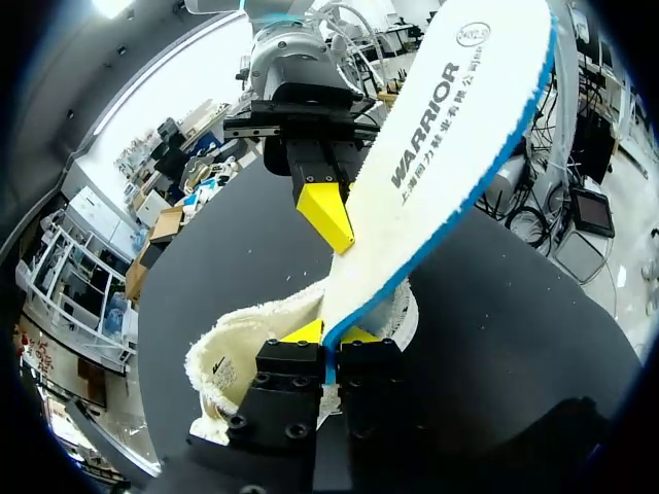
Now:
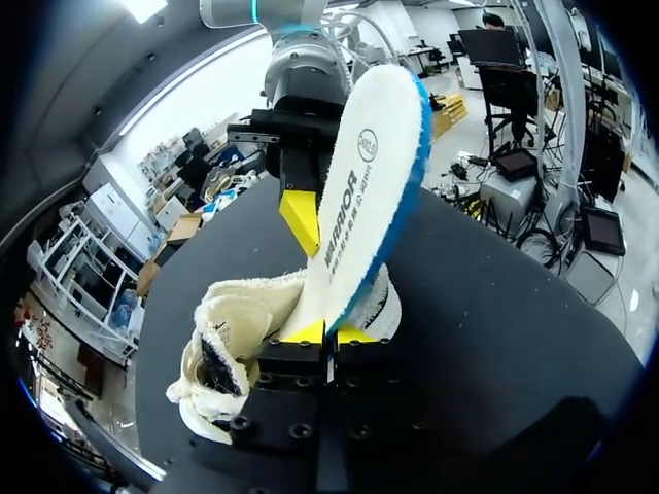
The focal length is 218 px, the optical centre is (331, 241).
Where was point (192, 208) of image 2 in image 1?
[172, 201]
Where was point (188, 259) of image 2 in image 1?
[178, 260]
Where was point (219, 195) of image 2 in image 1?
[199, 185]
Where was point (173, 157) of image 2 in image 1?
[149, 151]
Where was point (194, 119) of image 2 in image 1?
[167, 110]
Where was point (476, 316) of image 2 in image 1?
[495, 317]
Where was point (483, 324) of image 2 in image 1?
[502, 325]
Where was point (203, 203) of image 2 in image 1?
[183, 195]
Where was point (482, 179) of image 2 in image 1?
hidden
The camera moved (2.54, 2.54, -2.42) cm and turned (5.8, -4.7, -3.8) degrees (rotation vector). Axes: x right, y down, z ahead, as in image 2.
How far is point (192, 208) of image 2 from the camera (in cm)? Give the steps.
In image 1: (172, 201)
Lens distortion: too large to triangulate
Depth ≈ 356.4 cm
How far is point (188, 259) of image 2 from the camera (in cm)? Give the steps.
In image 1: (178, 260)
Lens distortion: too large to triangulate
Depth ≈ 47.1 cm
